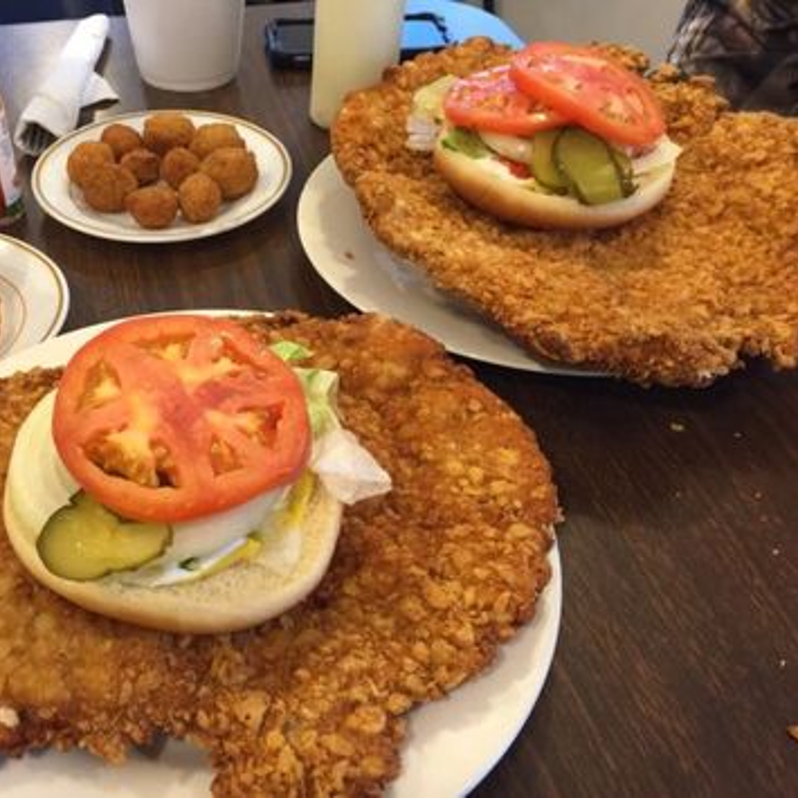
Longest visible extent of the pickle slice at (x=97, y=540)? Approximately 4.3 centimetres
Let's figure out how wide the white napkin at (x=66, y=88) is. Approximately 4.0 centimetres
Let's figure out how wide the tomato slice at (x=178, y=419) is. Approximately 8.3 centimetres
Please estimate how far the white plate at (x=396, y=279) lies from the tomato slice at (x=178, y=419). Approximately 23.3 centimetres
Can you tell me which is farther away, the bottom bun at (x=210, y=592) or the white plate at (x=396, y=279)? The white plate
